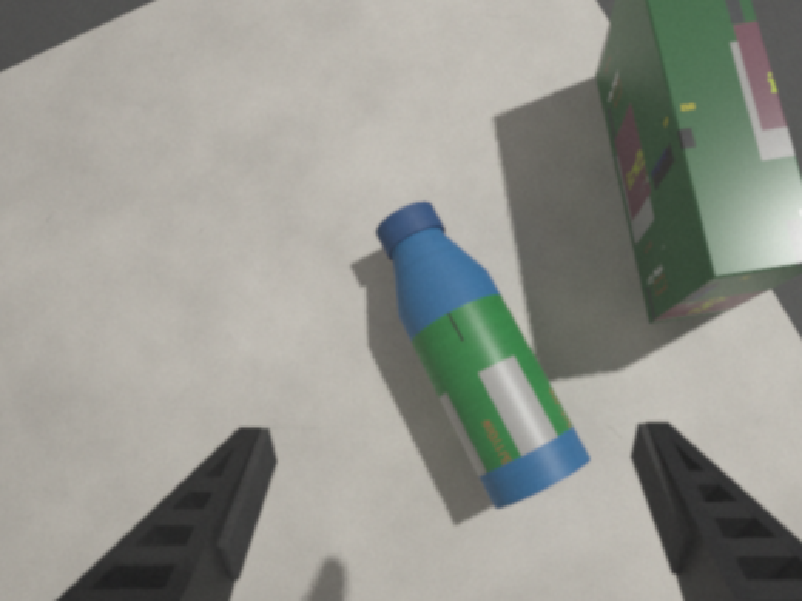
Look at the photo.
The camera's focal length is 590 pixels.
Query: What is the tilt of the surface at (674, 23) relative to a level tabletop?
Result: 0 degrees
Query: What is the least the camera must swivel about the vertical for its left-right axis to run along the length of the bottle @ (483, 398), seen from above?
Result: 64 degrees
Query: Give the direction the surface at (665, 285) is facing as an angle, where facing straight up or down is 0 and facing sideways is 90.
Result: 90 degrees
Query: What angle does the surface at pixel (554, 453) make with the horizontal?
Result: 24 degrees
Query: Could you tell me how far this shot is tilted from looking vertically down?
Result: 16 degrees
